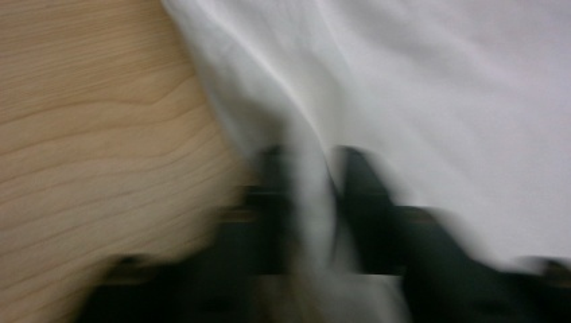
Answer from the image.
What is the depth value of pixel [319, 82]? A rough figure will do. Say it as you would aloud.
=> thirteen centimetres
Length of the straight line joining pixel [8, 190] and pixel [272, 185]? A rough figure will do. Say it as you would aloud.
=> ten centimetres
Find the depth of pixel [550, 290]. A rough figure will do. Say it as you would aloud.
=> five centimetres
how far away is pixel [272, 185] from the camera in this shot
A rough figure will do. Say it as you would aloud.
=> eight centimetres
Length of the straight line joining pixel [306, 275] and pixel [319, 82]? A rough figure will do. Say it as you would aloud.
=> eight centimetres
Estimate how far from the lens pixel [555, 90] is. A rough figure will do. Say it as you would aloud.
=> sixteen centimetres
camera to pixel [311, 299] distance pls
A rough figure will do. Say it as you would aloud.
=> nine centimetres
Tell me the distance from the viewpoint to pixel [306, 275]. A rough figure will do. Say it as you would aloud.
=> nine centimetres
